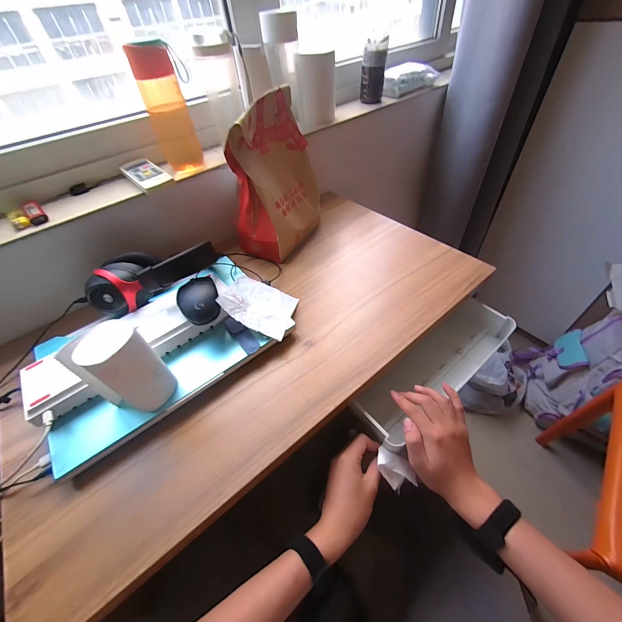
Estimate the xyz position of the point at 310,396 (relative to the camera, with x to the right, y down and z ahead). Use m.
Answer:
(-0.001, 0.123, 0.418)

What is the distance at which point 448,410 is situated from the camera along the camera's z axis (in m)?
0.415

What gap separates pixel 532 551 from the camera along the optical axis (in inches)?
12.59

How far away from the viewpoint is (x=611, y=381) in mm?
829

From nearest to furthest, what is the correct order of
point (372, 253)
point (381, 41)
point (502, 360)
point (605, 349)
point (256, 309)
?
1. point (256, 309)
2. point (372, 253)
3. point (381, 41)
4. point (605, 349)
5. point (502, 360)

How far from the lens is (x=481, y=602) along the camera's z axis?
414mm

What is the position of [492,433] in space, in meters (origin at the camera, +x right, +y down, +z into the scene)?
(0.670, 0.451, 1.073)

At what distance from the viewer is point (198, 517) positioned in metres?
0.326

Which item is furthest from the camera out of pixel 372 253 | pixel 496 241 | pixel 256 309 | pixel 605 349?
pixel 496 241

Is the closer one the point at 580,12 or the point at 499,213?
the point at 580,12

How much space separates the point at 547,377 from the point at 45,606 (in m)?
1.309

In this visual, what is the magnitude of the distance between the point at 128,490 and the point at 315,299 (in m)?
0.382

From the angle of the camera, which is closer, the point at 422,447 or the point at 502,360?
the point at 422,447

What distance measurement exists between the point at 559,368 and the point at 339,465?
0.981m

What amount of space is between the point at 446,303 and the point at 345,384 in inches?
9.20

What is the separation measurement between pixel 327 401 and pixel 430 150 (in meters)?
0.990

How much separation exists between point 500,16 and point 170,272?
37.46 inches

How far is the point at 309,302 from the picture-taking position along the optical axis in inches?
21.14

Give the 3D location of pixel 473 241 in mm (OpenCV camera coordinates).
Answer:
(685, -294, 1225)

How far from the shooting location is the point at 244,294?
0.504 meters

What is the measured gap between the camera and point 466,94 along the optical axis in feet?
2.728

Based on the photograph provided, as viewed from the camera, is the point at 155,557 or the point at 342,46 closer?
the point at 155,557

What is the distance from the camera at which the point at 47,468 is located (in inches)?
14.00
